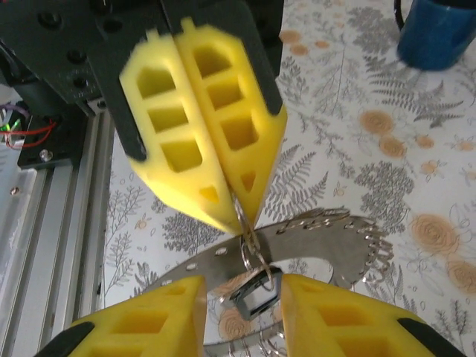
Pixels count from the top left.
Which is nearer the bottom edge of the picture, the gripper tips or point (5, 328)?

point (5, 328)

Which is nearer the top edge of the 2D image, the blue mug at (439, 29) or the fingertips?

the blue mug at (439, 29)

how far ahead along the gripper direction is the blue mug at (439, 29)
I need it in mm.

323 mm

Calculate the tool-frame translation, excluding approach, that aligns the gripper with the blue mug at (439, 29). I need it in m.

right 0.244 m, then up 0.088 m

